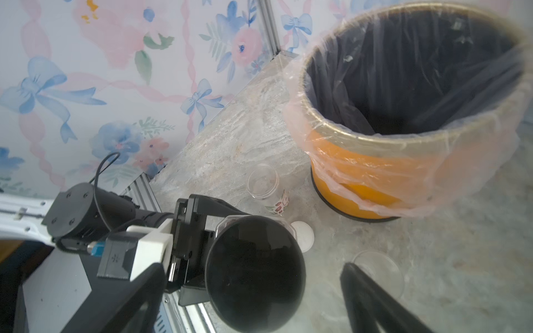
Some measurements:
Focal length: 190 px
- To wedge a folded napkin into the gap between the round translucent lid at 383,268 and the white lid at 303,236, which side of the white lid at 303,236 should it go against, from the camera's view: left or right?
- right
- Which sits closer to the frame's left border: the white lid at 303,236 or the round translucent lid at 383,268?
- the white lid
